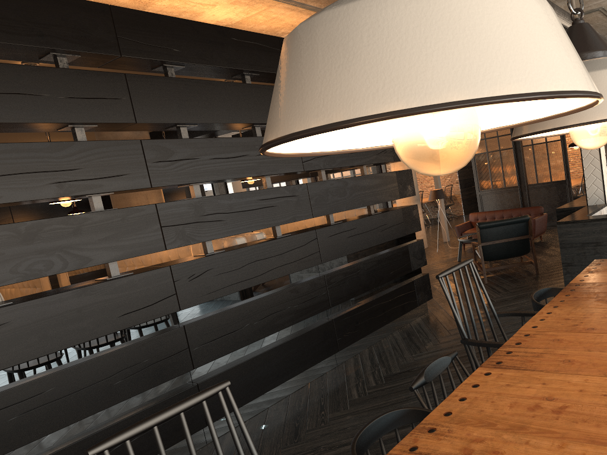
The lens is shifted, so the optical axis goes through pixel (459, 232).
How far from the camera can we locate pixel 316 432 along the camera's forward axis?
3139mm

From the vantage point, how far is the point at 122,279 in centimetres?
279

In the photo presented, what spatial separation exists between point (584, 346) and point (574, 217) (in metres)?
3.41

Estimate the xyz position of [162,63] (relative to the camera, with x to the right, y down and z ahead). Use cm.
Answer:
(-188, -107, 312)

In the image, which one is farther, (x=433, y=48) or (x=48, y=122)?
(x=48, y=122)

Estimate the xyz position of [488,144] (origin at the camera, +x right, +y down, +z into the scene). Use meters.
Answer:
(0.63, -1.95, 10.95)

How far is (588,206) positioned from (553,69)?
570 cm

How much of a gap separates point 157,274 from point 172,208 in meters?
0.42

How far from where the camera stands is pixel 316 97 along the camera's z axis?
39 cm

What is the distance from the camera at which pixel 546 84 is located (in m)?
0.40

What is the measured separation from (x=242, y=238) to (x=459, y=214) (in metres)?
12.3

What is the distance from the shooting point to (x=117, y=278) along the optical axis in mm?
2771

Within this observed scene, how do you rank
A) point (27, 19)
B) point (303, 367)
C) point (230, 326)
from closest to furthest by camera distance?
point (27, 19)
point (230, 326)
point (303, 367)

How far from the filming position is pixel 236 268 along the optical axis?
342 centimetres

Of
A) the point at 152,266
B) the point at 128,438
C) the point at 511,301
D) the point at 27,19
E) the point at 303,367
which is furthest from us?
the point at 511,301

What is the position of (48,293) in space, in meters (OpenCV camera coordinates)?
(-2.16, 0.32, 2.59)

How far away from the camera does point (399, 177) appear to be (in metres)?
5.12

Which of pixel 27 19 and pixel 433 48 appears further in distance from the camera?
pixel 27 19

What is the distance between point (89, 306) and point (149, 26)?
1.70 metres

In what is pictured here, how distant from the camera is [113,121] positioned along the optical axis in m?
2.81

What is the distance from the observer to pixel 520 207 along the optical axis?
10.9 meters

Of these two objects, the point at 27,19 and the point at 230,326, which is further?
the point at 230,326

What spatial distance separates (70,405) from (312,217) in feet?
6.51
